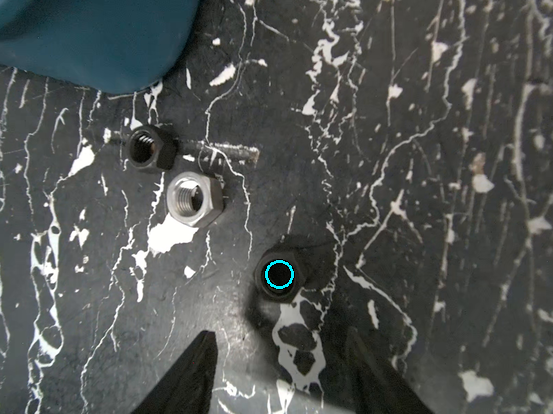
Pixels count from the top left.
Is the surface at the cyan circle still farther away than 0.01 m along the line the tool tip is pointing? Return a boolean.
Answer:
True
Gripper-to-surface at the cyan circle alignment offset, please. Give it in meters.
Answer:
Left 0.002 m, up 0.015 m.
